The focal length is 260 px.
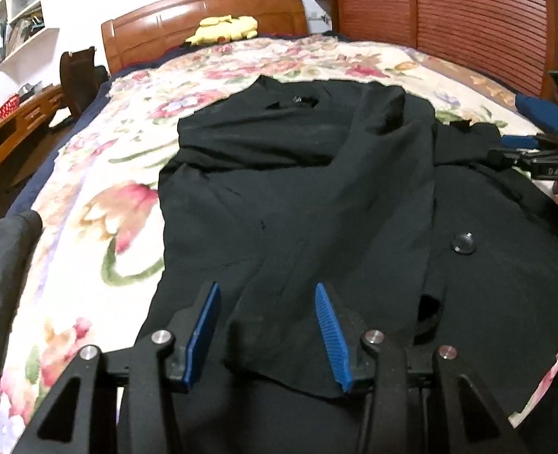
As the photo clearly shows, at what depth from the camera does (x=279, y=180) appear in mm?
275

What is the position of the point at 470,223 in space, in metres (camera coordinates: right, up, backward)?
(0.176, 0.002, -0.185)

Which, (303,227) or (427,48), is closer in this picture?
(303,227)

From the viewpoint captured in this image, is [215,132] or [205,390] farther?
[215,132]

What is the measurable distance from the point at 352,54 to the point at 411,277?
1027mm

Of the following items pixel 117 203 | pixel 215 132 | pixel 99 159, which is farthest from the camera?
pixel 99 159

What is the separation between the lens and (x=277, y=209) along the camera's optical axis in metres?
0.24

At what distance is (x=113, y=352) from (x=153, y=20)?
1.98 m

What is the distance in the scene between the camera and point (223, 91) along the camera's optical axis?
23.50 inches

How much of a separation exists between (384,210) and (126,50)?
6.315ft

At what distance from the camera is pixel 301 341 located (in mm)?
134

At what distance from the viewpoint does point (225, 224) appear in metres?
0.23

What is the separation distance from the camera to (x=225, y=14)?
128.6cm

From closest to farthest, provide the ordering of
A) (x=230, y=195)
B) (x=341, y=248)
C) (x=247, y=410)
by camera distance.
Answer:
(x=247, y=410)
(x=341, y=248)
(x=230, y=195)

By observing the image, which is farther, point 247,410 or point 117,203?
point 117,203

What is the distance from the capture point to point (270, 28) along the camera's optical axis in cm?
142.9

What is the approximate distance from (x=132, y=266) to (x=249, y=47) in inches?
56.93

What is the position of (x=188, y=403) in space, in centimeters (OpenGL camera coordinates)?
(-5.2, -10.5, -11.8)

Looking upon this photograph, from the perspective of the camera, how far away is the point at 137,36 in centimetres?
117.4

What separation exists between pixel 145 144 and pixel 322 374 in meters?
0.47

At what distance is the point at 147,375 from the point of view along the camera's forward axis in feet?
0.18

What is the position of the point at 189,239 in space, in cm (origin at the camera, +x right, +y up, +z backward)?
(-8.2, -1.1, -22.5)

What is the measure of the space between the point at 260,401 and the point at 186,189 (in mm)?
225
